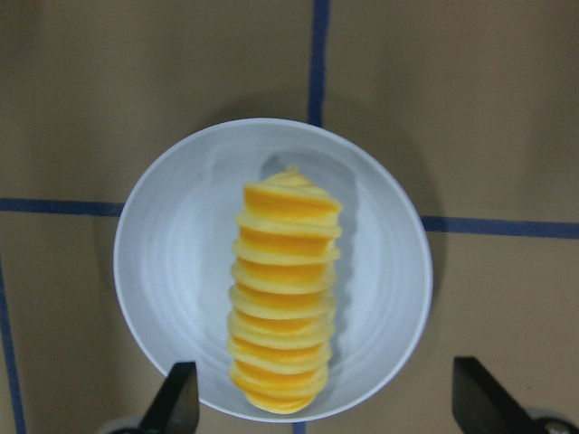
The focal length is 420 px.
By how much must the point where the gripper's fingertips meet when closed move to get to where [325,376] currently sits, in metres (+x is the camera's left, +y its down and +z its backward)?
(-0.010, 0.045, -0.111)

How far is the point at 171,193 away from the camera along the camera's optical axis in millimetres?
270

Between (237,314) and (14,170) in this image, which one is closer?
(237,314)

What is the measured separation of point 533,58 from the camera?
0.232 m

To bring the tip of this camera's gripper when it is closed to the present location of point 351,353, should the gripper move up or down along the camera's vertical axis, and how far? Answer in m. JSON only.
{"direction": "down", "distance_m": 0.036}

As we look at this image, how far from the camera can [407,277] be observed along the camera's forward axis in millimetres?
257

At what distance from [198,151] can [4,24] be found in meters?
0.162

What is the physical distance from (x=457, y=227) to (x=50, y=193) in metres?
0.279

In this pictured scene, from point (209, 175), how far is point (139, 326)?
11.3 cm

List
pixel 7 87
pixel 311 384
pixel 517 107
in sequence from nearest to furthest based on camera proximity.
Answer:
1. pixel 517 107
2. pixel 311 384
3. pixel 7 87

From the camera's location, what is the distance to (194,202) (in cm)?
27.8

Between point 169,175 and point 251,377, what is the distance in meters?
0.135

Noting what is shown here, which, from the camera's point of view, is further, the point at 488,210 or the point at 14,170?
the point at 14,170

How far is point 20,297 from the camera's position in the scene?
1.066 feet

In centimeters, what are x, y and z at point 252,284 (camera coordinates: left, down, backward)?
(2.2, 3.8, -23.9)

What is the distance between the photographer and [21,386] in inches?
13.61

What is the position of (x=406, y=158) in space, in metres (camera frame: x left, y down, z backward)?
(-0.070, -0.036, -0.256)

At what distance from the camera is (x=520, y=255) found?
0.259m

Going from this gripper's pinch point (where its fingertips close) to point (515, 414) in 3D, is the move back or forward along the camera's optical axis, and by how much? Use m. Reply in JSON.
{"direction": "back", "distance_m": 0.050}

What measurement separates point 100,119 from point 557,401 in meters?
0.357

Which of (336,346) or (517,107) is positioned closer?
(517,107)

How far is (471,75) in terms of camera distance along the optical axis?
239 mm

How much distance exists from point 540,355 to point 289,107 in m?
0.227

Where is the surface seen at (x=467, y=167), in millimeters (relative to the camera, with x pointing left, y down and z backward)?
(-105, -29, -251)

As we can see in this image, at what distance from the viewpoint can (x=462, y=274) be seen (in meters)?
0.268

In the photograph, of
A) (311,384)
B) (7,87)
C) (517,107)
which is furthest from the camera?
(7,87)

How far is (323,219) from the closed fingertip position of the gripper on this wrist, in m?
0.094
